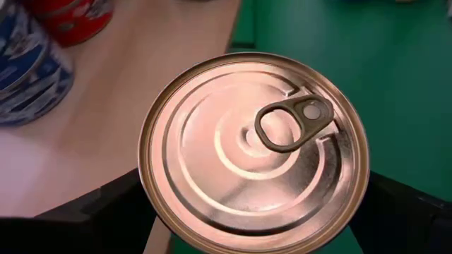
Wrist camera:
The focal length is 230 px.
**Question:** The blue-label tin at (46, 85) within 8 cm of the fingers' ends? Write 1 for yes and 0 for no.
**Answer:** 0

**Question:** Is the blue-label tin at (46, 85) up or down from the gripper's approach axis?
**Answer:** up

